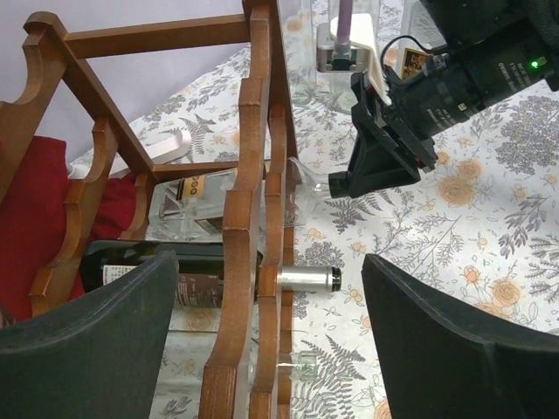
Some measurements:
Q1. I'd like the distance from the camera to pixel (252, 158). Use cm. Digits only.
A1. 25.1

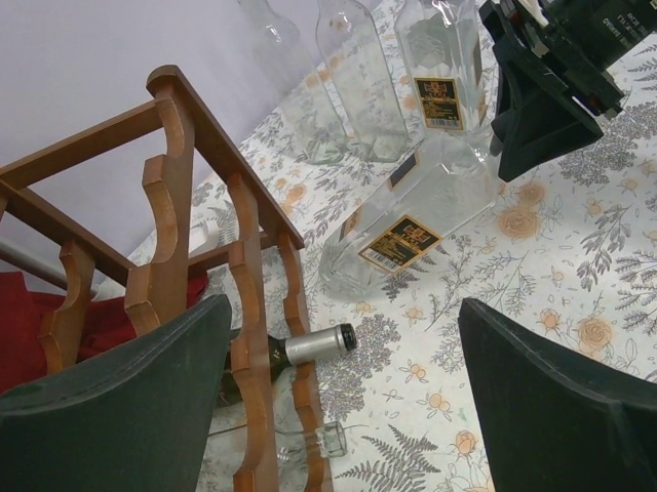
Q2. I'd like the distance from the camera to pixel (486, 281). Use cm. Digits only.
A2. 45.1

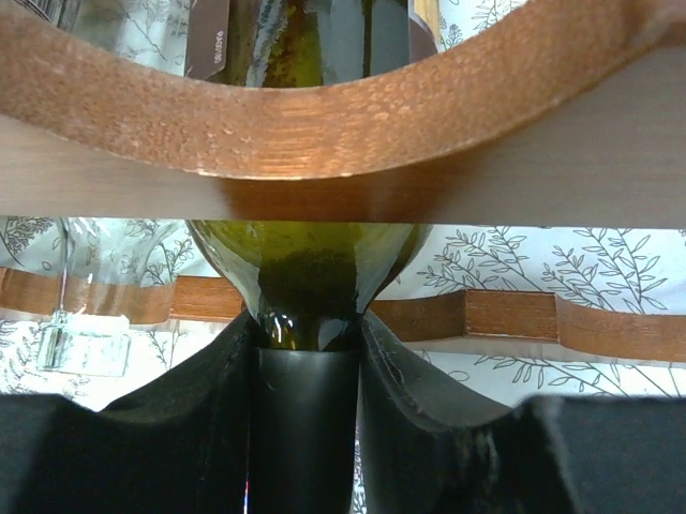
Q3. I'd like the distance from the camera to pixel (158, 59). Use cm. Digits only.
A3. 25.1

